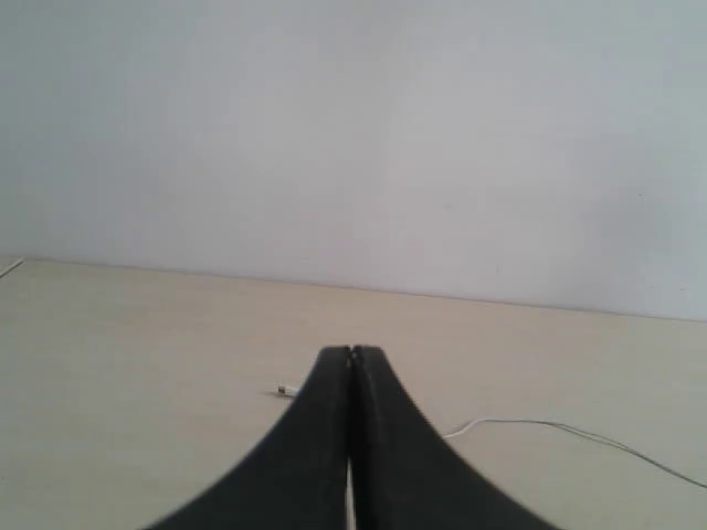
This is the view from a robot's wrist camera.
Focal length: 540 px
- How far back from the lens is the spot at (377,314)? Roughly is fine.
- 65 centimeters
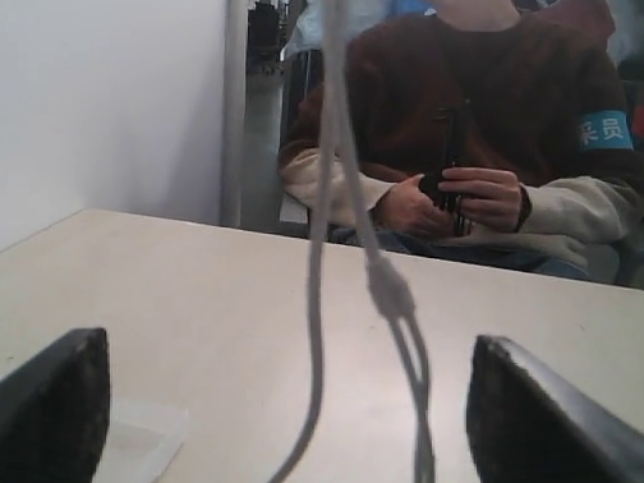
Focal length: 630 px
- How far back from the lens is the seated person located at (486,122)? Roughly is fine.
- 105 centimeters
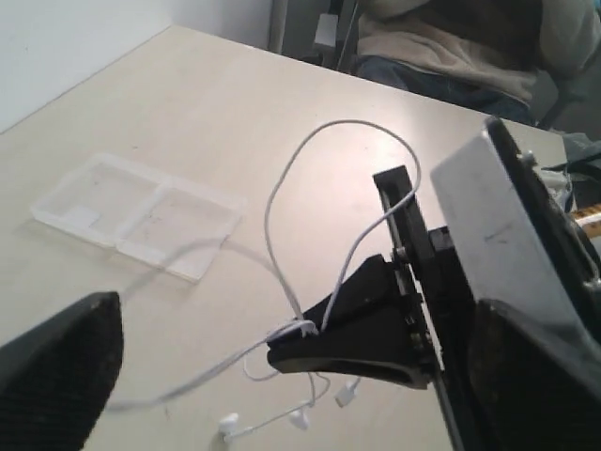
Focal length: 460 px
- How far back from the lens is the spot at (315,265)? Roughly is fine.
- 47 centimeters
